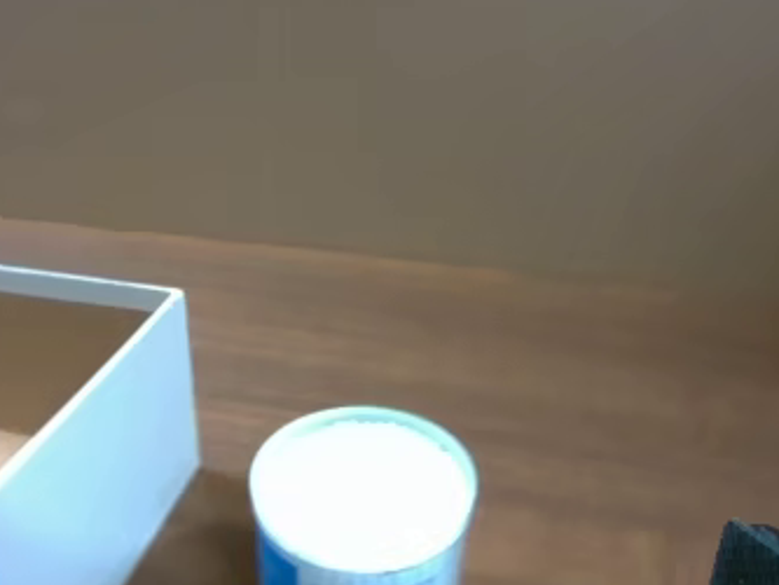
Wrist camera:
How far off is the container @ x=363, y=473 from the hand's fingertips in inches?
approximately 7.2 in
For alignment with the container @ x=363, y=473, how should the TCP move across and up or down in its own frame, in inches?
left: 0.1 in; down: 4.2 in
